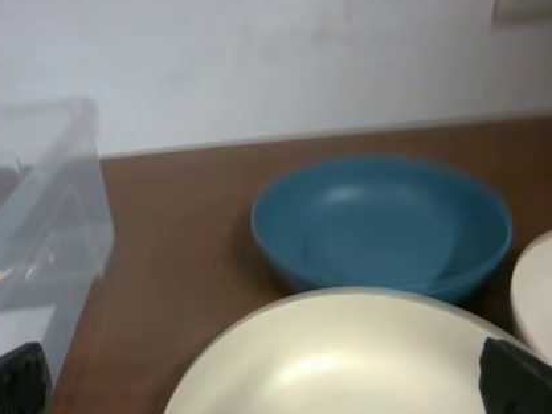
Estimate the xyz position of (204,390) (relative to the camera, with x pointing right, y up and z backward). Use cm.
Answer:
(-3.9, -9.9, -22.8)

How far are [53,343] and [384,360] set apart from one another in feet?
0.748

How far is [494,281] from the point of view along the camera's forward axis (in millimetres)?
346

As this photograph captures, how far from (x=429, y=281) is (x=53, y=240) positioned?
0.957ft

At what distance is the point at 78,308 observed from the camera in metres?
0.342

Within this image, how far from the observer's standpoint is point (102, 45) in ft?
1.769

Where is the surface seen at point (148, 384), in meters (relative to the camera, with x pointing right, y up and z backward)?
(-0.086, -0.120, -0.285)

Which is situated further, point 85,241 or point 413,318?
point 85,241

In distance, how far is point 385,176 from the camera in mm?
438

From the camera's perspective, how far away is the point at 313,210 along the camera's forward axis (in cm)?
42.9

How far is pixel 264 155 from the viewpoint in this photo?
57.9 centimetres

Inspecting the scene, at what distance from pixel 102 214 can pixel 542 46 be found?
582 millimetres

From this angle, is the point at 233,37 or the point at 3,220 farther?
the point at 233,37

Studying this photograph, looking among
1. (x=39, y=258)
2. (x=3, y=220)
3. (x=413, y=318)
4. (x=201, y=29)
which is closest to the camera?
(x=3, y=220)

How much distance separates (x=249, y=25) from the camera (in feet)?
1.767

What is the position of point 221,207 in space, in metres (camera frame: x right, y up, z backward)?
(-0.061, 0.000, -0.475)

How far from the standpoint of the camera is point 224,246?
0.412m

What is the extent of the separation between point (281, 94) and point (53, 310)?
40.0cm

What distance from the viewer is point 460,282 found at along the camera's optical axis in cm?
27.7

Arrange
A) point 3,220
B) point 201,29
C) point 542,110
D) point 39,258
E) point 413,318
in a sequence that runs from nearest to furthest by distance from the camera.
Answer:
point 3,220
point 413,318
point 39,258
point 201,29
point 542,110

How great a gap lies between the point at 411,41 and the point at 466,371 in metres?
0.441

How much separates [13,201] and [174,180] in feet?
1.007

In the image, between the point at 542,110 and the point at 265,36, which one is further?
the point at 542,110
